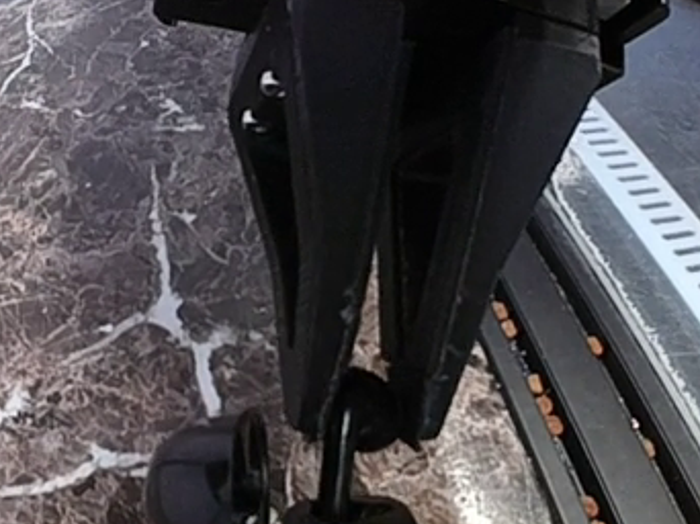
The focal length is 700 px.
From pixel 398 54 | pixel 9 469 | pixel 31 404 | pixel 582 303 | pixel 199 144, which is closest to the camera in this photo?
pixel 398 54

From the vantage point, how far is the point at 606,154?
0.339m

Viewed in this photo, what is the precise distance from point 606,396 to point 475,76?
155mm

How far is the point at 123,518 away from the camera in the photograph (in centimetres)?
19.6

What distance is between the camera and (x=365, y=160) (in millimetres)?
110

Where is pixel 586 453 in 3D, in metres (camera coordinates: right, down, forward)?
(0.077, 0.063, 0.215)

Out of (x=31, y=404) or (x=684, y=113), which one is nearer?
(x=31, y=404)

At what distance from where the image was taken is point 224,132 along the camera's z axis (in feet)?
1.172

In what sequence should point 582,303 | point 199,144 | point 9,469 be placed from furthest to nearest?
point 199,144, point 582,303, point 9,469

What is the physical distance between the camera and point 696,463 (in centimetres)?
20.9

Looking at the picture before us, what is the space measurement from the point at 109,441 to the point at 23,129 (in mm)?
224

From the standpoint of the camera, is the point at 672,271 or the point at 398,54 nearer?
the point at 398,54

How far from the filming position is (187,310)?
26.2cm

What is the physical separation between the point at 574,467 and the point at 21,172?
0.291 meters

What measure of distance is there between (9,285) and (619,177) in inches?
11.18

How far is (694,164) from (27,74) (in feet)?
1.331

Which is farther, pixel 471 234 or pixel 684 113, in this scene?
pixel 684 113

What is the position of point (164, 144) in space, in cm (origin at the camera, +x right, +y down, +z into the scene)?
(-9.5, -6.0, 34.8)

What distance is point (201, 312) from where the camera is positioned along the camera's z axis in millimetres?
262

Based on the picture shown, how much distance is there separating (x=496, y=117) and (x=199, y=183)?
0.231 metres

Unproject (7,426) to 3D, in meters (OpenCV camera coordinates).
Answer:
(-0.118, 0.057, 0.218)

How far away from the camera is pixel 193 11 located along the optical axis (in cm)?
14.4

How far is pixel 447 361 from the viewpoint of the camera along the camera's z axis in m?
0.120
